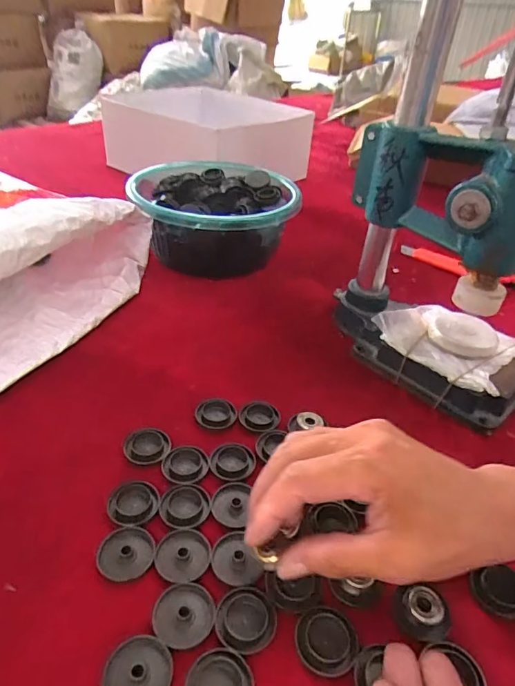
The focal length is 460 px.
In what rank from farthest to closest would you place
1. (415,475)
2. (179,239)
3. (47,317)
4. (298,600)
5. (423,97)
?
(179,239) → (47,317) → (423,97) → (298,600) → (415,475)

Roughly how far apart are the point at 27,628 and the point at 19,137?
95.3 cm

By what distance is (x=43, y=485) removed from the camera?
0.313 metres

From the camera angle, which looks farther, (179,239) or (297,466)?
(179,239)

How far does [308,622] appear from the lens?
252 mm

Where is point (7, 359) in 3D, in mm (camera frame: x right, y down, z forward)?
(-211, 14, 386)

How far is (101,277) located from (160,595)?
0.343 m

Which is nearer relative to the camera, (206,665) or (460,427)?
(206,665)

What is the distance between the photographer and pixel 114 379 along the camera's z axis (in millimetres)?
407

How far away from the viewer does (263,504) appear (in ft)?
0.786

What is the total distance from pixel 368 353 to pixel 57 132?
0.926 metres

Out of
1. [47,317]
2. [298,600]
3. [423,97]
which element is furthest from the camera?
[47,317]

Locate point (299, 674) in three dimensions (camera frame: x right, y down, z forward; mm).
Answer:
(21, 170, 234)

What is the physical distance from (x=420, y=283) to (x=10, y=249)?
18.80 inches

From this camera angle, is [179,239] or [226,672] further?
[179,239]

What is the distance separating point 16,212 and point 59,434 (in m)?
0.186

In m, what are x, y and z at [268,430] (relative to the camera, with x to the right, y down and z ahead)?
(0.009, 0.070, 0.364)

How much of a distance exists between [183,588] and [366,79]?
4.855 ft

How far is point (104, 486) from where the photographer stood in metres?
0.316

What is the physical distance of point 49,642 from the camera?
0.238m

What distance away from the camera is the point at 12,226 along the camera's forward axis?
0.368 m

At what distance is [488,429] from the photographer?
39.0cm

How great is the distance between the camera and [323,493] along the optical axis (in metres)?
0.226
